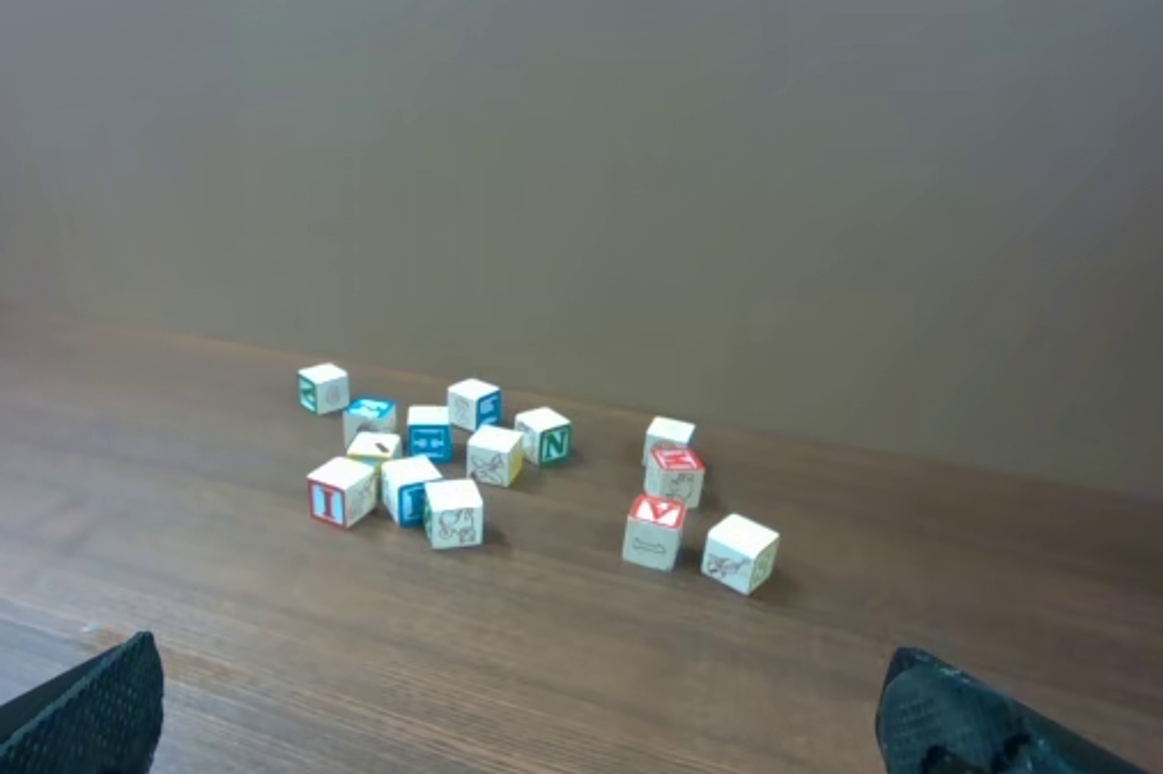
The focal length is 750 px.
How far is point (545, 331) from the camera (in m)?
0.636
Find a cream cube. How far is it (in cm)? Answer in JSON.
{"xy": [741, 550], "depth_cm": 41.4}
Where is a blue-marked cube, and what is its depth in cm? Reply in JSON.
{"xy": [414, 471], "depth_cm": 46.7}
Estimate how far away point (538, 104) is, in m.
0.561
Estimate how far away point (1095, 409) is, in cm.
52.7
